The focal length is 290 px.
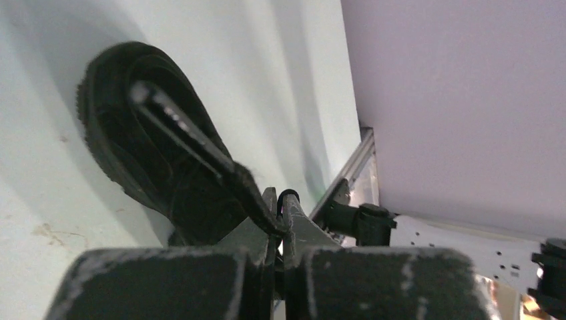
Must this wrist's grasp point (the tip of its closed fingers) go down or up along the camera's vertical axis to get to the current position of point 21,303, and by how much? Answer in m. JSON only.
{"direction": "down", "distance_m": 0.088}

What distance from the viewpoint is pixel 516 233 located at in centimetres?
74.0

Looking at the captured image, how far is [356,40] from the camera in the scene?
2.241 feet

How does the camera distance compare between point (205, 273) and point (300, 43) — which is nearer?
point (205, 273)

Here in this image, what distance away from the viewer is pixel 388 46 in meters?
0.654

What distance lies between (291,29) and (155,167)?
0.335 meters

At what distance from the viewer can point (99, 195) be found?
0.248 m

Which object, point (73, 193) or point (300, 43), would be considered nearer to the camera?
point (73, 193)

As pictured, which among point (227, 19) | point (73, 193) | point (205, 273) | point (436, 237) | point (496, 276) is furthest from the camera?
point (436, 237)

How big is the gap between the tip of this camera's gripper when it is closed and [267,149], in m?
0.289

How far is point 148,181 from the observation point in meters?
0.228

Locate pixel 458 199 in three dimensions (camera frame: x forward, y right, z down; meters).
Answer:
(0.784, 0.476, 0.108)

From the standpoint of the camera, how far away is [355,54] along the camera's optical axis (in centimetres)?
70.3

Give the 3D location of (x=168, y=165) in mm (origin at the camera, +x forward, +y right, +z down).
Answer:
(223, -91, 3)

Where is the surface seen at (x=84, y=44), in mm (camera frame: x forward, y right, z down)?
(229, -162, -94)

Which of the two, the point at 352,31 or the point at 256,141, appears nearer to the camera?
the point at 256,141

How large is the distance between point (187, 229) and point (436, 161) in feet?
2.301

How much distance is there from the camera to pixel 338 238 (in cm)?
60.3

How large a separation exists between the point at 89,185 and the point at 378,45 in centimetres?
64.1

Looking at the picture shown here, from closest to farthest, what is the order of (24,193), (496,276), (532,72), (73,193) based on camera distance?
(24,193)
(73,193)
(496,276)
(532,72)

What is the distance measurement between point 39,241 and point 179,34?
0.731 feet

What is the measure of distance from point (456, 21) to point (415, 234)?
426 mm

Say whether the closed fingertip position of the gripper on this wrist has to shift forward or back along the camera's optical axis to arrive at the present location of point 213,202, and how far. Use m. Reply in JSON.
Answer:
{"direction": "forward", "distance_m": 0.086}

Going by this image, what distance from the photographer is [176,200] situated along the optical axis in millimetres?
233

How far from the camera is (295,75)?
0.474 meters

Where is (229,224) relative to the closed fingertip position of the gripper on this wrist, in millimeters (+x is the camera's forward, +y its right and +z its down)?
(92, -44, 36)

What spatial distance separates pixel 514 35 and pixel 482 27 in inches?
2.20
